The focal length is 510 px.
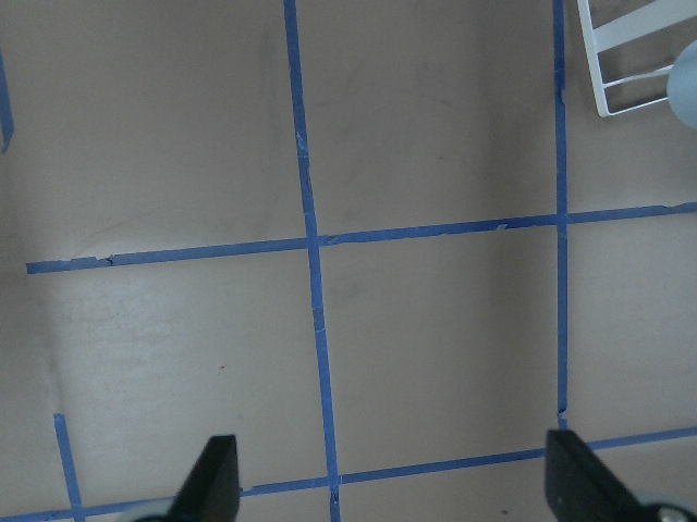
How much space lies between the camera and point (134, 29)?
1.359 feet

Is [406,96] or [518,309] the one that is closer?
[406,96]

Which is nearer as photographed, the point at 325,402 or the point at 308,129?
the point at 308,129

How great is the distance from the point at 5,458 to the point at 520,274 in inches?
20.32

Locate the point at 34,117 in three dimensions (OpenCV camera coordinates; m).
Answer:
(-0.262, -0.120, 0.419)

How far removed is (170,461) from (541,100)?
0.49 m

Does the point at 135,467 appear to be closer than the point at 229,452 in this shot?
No

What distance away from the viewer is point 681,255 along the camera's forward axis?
1.646 ft

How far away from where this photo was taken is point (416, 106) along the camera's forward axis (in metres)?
0.45

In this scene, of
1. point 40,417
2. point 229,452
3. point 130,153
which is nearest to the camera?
point 229,452

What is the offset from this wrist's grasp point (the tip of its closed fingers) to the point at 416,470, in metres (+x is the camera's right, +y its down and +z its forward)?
(0.056, 0.156, 0.357)

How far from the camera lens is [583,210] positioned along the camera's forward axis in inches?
19.00

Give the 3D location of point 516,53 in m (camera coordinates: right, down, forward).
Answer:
(0.149, -0.186, 0.449)

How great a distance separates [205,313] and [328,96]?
225 mm

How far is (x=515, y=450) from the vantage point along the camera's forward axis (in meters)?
0.53

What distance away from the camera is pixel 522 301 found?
1.622 ft

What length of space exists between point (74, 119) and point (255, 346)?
0.25 meters

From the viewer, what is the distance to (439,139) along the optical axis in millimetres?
457

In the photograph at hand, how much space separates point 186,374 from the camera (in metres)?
0.47

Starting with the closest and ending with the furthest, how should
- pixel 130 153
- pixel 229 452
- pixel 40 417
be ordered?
pixel 229 452 → pixel 130 153 → pixel 40 417

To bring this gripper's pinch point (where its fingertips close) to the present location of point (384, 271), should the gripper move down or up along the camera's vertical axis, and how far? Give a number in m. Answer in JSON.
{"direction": "up", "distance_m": 0.049}

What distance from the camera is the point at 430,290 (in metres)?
0.48

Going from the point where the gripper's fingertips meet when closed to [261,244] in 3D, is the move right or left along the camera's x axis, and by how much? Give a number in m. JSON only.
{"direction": "left", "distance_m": 0.092}

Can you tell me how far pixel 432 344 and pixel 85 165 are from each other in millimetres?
352

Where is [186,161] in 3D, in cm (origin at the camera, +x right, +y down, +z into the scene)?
(-14.1, -8.8, 43.8)

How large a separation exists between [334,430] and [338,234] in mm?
195

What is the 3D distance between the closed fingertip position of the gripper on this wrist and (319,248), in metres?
0.31
